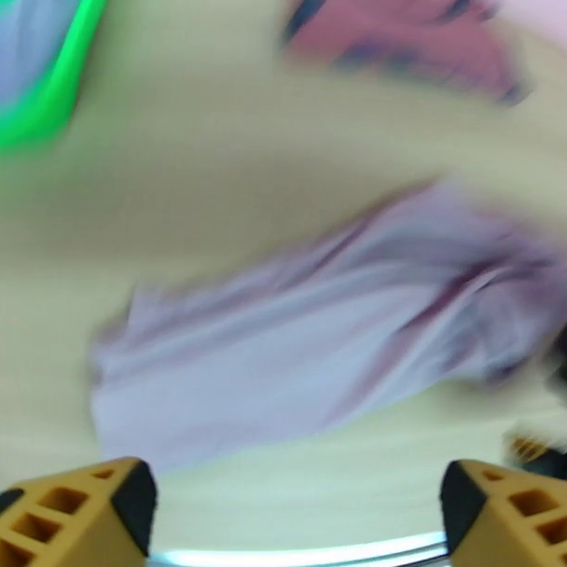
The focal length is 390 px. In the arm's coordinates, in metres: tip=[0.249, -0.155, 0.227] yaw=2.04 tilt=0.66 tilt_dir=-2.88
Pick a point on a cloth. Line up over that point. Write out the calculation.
Cloth: pixel (433, 290)
Spot straight below the gripper: (251, 398)
Offset right in the picture ≈ 0.156 m
Offset up in the picture ≈ 0.089 m
Picture right, in the arm's axes = (cos(yaw), sin(yaw)) = (cos(2.04), sin(2.04)) = (-0.452, 0.892)
Picture up, in the arm's axes = (-sin(yaw), cos(yaw)) = (-0.892, -0.452)
Move = offset right * picture right + offset up * picture up = 0.156 * (-0.452, 0.892) + 0.089 * (-0.892, -0.452) = (-0.150, 0.099) m
Goal = tip + move = (0.249, -0.155) + (-0.150, 0.099) = (0.099, -0.056) m
Distance to move = sqrt((-0.150)^2 + 0.099^2) = 0.180 m
Lined up already (within 0.02 m)? 0.180 >= 0.02, so no
